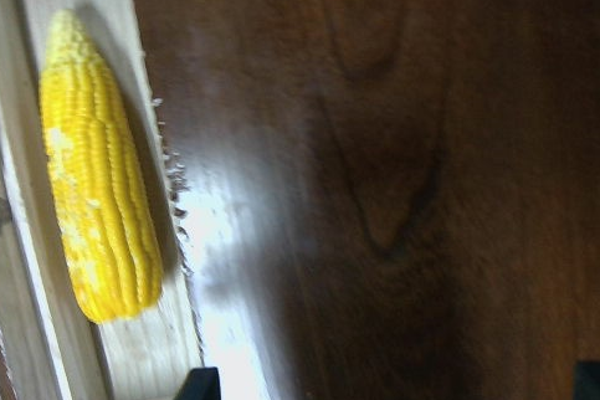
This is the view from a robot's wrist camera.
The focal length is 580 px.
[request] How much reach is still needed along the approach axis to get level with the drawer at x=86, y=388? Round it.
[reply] 8 in
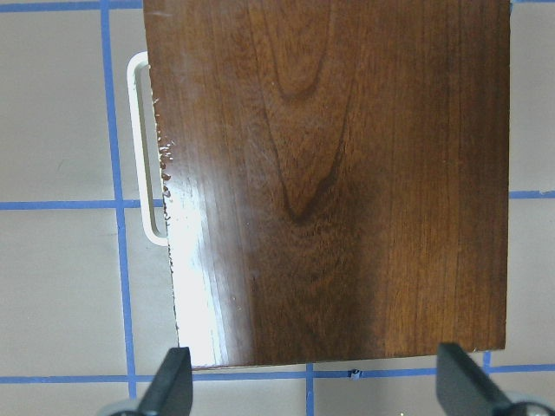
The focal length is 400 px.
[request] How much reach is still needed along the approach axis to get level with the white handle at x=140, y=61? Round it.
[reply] 8 in
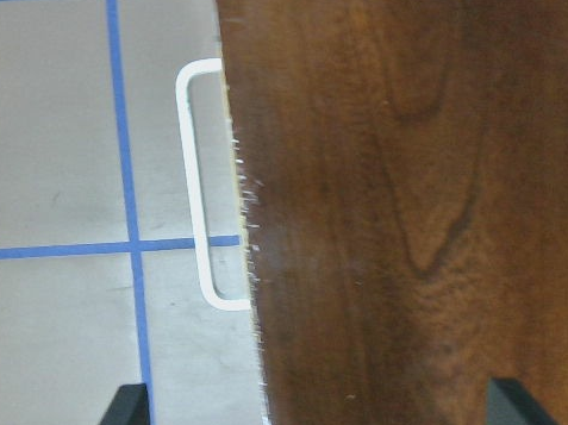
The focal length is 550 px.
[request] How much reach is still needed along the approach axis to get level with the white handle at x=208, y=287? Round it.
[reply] 14 in
